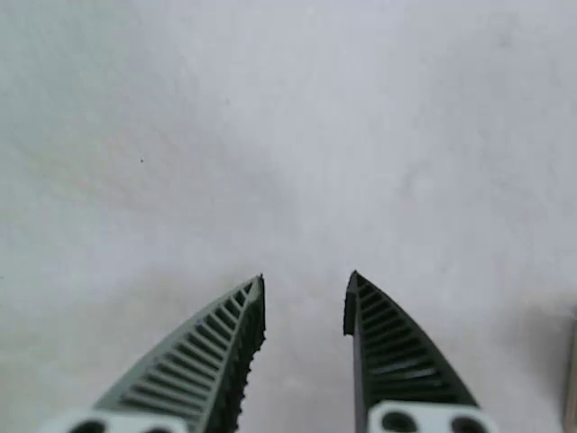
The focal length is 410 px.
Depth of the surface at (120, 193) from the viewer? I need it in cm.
Approx. 14.0 cm.

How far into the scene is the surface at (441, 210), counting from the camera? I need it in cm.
Approx. 14.9 cm.

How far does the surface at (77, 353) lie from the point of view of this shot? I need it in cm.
Approx. 14.7 cm.

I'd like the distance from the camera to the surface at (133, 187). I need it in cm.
Approx. 14.0 cm.

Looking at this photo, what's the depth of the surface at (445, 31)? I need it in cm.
Approx. 14.0 cm.

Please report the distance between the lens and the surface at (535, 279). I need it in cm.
Approx. 15.5 cm.

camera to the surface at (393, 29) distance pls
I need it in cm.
Approx. 13.9 cm.

